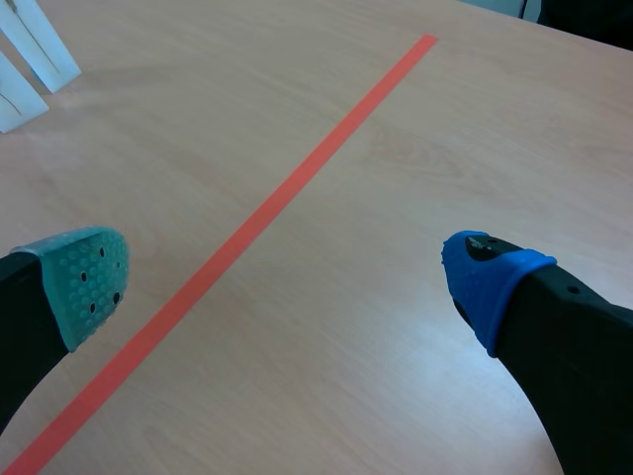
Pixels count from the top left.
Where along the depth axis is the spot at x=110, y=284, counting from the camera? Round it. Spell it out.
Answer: Four inches
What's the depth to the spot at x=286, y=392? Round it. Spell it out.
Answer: Eleven inches
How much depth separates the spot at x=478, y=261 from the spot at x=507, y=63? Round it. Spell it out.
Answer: Fifteen inches
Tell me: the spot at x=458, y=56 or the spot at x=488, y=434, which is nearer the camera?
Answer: The spot at x=488, y=434
